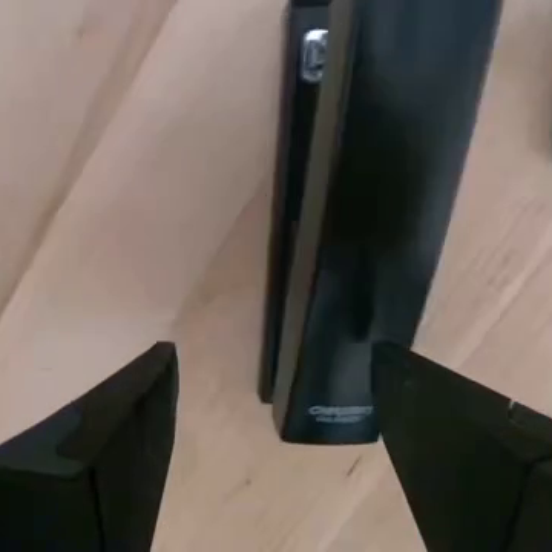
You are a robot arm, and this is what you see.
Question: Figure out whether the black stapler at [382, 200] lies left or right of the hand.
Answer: Right.

